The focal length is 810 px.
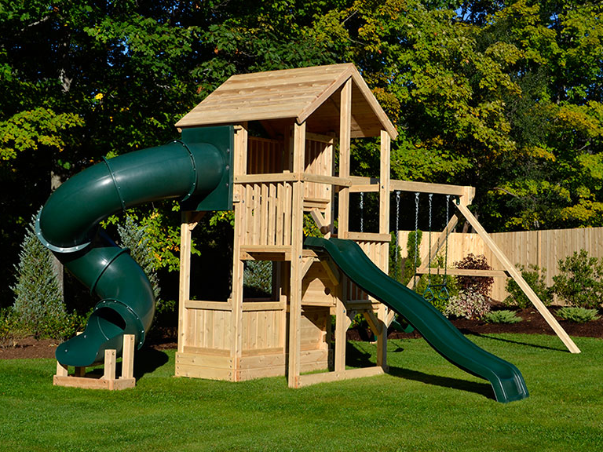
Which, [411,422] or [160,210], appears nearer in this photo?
[411,422]

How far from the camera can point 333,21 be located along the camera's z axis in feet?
68.5

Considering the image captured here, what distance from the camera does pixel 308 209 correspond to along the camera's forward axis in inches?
472

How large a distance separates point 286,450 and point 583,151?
92.4 ft

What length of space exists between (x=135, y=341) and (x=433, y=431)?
15.7 feet

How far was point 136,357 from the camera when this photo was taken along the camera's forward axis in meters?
14.3

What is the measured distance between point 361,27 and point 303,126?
45.1 ft

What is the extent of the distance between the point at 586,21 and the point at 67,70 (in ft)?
68.3

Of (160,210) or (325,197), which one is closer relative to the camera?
(325,197)

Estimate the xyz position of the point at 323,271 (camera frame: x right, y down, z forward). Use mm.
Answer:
(331, 691, 12387)

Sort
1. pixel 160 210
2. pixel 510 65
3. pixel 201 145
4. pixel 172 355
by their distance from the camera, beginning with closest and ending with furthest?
1. pixel 201 145
2. pixel 172 355
3. pixel 160 210
4. pixel 510 65

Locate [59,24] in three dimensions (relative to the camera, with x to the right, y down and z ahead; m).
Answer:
(-5.42, -4.51, 18.20)

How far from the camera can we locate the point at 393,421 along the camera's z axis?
8.47 m

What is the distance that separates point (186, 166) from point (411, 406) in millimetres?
4559

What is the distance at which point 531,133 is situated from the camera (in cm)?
2870

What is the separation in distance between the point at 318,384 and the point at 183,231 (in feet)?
10.4

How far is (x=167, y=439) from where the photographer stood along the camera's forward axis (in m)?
7.56

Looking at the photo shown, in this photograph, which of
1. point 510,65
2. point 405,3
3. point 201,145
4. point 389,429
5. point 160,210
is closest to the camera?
point 389,429

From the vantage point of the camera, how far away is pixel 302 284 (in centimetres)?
1248

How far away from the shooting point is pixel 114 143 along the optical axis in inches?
674

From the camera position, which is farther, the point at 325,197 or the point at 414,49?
the point at 414,49

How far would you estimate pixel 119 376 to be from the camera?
12.0 metres

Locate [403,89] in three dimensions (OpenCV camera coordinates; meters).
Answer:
(2.94, -3.97, 23.38)
